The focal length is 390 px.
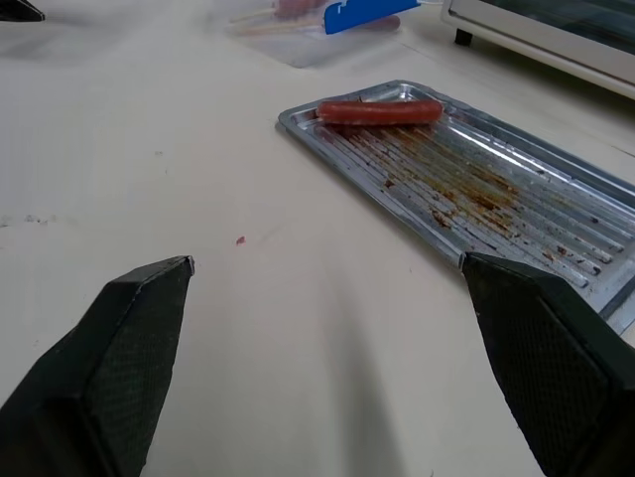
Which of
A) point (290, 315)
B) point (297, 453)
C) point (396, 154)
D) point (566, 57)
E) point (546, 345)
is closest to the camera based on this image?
point (546, 345)

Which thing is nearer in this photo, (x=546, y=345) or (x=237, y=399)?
(x=546, y=345)

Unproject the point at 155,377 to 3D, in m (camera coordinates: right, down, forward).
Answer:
(-0.031, 0.027, 0.075)

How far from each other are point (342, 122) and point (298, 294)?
14.8 cm

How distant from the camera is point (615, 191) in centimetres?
23.7

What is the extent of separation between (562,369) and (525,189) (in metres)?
0.206

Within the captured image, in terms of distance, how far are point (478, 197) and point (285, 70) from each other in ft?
0.713

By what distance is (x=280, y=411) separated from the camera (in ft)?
0.438

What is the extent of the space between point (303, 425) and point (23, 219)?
172mm

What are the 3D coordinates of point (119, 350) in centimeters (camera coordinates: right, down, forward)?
(-3.1, 1.8, 6.3)

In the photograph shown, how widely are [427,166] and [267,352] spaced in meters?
0.164

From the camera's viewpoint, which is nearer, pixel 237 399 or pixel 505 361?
pixel 505 361

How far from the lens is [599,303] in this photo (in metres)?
0.181

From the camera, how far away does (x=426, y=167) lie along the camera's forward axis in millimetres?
251

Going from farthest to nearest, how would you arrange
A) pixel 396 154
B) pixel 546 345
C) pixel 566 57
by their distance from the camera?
pixel 566 57
pixel 396 154
pixel 546 345

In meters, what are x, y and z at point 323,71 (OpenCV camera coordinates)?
(0.010, -0.153, 0.359)

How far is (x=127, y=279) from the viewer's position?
75 millimetres

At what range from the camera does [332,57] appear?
38.3cm

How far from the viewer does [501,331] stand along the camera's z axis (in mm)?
82

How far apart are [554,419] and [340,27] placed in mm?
352

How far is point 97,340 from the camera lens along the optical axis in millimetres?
61

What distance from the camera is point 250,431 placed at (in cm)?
12.7
